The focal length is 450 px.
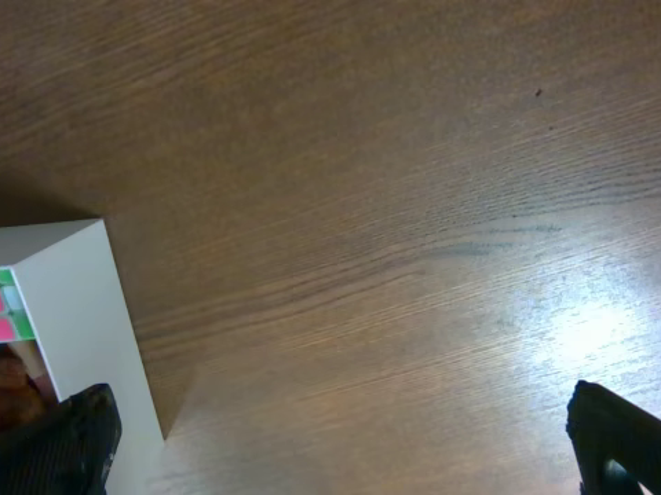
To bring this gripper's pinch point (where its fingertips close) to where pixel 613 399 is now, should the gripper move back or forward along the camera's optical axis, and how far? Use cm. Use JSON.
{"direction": "back", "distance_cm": 1.7}

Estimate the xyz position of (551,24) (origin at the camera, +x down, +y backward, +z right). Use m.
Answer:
(-0.133, -0.262, 0.132)

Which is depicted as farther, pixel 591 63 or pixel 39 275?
pixel 591 63

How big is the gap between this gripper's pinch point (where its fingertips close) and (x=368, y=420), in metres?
0.279

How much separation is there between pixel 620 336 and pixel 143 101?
0.370m

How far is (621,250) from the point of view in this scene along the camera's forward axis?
305 millimetres

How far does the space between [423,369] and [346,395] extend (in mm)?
63

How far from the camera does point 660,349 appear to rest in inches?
12.94

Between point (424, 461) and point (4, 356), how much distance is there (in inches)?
13.05

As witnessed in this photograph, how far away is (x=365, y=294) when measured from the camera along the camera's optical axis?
319 mm

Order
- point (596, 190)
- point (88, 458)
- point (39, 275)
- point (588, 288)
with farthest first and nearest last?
point (588, 288) → point (596, 190) → point (39, 275) → point (88, 458)

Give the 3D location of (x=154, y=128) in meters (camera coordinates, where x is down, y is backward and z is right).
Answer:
(-0.076, -0.286, -0.112)

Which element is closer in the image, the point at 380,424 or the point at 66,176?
the point at 66,176

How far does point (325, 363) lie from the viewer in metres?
0.337

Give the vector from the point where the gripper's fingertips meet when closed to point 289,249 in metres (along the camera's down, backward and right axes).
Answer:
(-0.033, -0.215, -0.028)

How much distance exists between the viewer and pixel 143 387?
0.339m

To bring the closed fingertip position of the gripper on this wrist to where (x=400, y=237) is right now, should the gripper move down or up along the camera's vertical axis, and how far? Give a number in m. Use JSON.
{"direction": "up", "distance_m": 0.042}

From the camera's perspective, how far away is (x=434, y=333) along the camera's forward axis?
0.328 meters

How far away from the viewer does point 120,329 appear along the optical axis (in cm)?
31.5

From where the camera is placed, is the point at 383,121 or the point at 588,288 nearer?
the point at 383,121

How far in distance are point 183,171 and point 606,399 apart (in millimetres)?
271

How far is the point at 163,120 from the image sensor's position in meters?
0.284

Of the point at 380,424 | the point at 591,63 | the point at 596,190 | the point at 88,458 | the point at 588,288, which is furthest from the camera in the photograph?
the point at 380,424

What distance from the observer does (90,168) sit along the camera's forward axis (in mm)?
295

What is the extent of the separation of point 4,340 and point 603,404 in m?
0.314

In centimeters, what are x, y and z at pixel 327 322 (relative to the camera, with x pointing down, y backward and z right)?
(5.5, -32.6, -0.2)

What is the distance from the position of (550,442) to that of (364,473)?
0.153 meters
